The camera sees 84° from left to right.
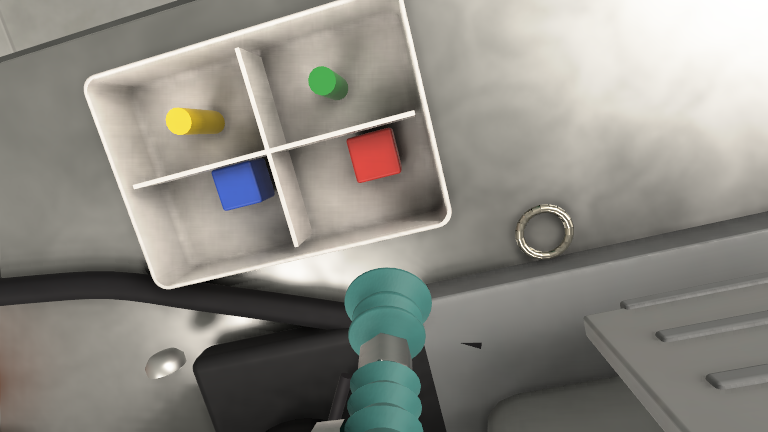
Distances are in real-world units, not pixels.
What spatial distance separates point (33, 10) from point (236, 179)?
1.310 metres

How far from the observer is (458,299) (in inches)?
11.15

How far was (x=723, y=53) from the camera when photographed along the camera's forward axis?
0.882 feet

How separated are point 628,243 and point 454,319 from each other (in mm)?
130

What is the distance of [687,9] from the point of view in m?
0.265

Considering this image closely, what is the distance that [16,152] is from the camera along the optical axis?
0.318m

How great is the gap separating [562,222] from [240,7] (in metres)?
0.263

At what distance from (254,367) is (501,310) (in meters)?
0.178

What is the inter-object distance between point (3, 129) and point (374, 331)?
360 mm

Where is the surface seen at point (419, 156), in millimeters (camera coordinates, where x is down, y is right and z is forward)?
(-41, 24, 293)

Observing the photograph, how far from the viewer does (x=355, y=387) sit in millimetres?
96

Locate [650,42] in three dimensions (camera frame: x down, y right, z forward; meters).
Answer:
(-0.110, 0.169, 0.271)

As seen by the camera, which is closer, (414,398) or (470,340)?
(414,398)

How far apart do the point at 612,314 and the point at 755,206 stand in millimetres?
165

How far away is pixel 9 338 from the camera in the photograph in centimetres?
35.1

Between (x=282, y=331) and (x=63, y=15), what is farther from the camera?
(x=63, y=15)

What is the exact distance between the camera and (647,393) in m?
0.155

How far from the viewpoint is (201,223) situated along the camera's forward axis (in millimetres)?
315

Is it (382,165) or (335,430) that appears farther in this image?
(382,165)

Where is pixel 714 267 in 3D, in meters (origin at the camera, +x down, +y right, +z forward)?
(0.032, 0.206, 0.266)

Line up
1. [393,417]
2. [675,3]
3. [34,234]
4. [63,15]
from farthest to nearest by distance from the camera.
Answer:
[63,15] > [34,234] > [675,3] > [393,417]

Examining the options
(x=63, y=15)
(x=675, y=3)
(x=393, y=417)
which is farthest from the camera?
(x=63, y=15)

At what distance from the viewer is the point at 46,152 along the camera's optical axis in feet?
1.038
